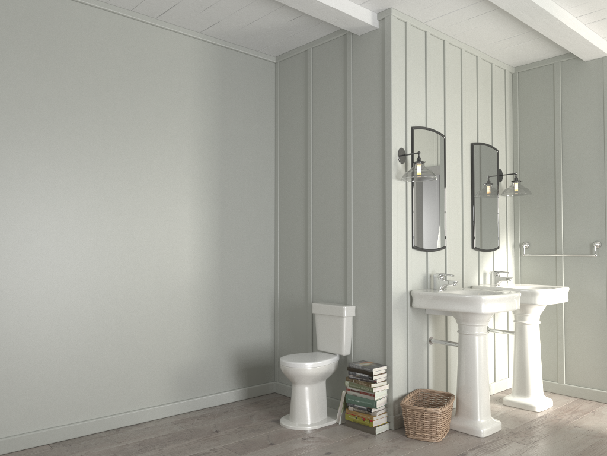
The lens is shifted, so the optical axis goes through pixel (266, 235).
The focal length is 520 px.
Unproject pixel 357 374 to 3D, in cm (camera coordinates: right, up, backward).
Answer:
(59, -90, -342)

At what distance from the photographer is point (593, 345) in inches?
162

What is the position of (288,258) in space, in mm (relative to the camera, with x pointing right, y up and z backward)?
(178, -180, -4222)

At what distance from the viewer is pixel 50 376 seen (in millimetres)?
3167

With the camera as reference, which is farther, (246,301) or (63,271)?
(246,301)

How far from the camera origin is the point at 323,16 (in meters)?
3.40

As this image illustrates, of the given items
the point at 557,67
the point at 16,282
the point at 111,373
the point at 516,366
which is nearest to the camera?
the point at 16,282

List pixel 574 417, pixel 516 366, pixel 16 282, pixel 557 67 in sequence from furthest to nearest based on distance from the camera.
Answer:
pixel 557 67 > pixel 516 366 > pixel 574 417 > pixel 16 282

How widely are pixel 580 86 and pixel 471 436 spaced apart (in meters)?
2.91

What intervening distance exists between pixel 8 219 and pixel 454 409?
3300mm

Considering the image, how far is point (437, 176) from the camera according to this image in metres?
3.80

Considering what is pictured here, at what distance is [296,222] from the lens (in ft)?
13.6

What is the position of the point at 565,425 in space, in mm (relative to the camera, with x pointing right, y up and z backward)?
(2002, -1268, -3518)

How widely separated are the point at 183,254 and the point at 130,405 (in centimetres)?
108

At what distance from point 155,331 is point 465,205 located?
2508mm

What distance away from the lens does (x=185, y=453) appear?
3000 mm

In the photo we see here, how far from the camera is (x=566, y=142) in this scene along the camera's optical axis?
169 inches

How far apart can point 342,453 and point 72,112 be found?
8.62 feet

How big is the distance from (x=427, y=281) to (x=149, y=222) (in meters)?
1.99

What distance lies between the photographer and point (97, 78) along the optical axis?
339 centimetres

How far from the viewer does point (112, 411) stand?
11.2ft

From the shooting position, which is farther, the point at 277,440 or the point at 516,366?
the point at 516,366

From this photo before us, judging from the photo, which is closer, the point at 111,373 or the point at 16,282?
the point at 16,282
